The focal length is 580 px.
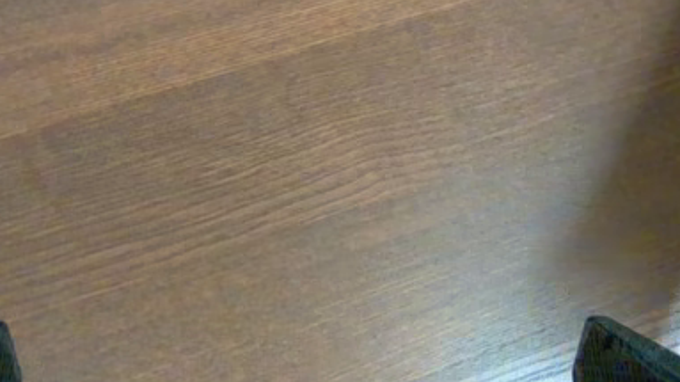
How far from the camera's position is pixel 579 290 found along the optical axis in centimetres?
40.2

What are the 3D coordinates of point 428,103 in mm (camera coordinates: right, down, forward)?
(58, -58, 384)

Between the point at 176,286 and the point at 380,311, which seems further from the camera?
the point at 380,311

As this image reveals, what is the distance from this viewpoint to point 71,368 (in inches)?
13.00

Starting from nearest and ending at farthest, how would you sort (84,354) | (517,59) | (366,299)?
(84,354) < (366,299) < (517,59)

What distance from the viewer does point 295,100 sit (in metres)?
0.365

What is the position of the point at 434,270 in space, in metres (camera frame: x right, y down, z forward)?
(0.060, 0.051, 0.380)

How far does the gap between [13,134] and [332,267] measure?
209mm

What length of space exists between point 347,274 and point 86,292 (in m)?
0.157

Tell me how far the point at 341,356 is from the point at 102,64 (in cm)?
23.2

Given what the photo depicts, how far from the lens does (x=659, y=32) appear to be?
0.426 meters

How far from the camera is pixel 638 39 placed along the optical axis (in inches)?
16.59

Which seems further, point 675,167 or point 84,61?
point 675,167

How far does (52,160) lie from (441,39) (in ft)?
0.853

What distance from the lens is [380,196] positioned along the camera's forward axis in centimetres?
37.5

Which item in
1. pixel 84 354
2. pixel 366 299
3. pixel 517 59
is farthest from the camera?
pixel 517 59

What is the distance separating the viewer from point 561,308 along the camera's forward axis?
15.70 inches

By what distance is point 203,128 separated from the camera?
0.352 m

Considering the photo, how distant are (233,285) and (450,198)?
150 millimetres

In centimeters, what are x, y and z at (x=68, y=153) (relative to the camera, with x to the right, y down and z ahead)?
(-16.2, -2.2, 33.4)

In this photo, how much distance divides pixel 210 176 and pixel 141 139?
4.8 cm

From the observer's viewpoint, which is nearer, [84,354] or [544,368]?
[84,354]

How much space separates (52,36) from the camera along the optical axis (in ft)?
1.095
